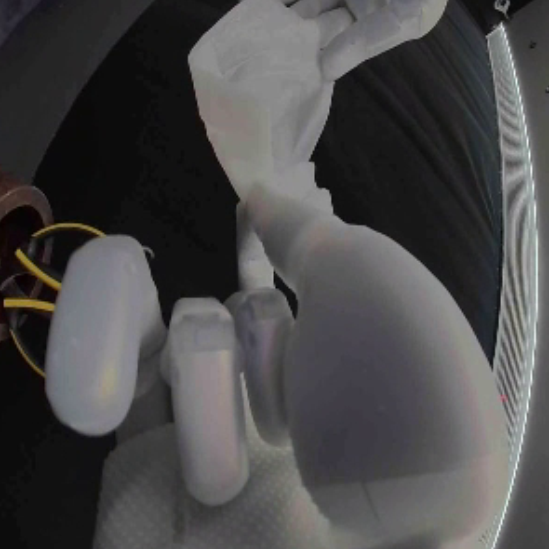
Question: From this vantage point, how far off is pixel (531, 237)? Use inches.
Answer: 37.5 inches.

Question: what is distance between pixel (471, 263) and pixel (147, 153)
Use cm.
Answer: 133.4 centimeters.

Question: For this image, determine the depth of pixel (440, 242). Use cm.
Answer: 87.9 centimeters.

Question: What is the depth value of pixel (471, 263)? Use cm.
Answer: 96.3 centimeters.

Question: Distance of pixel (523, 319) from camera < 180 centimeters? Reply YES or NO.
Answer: YES.

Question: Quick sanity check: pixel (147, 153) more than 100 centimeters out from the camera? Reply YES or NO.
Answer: NO.

